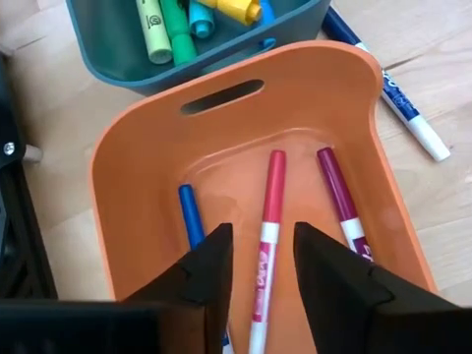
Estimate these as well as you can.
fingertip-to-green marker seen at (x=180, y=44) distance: 17.2 cm
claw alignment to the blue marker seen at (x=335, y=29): right 6.5 cm, then up 7.8 cm
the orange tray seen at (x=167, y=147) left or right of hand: left
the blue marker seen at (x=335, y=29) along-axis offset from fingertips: 14.0 cm
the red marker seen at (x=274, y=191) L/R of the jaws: right
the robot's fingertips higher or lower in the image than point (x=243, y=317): higher
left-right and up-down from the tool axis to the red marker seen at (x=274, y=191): right 2.2 cm, then down 2.2 cm
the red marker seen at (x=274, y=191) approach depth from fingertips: 9.6 cm
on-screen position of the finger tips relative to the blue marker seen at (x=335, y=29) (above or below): below
